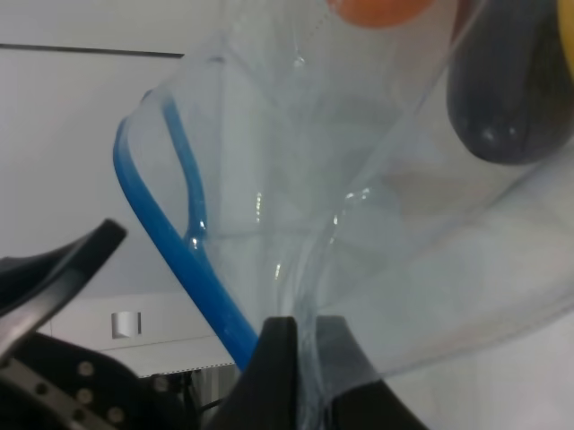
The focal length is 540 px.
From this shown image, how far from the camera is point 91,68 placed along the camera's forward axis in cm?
70.1

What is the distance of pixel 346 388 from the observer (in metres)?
0.088

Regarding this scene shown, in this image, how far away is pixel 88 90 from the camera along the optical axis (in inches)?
27.78

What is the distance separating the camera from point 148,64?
711 mm
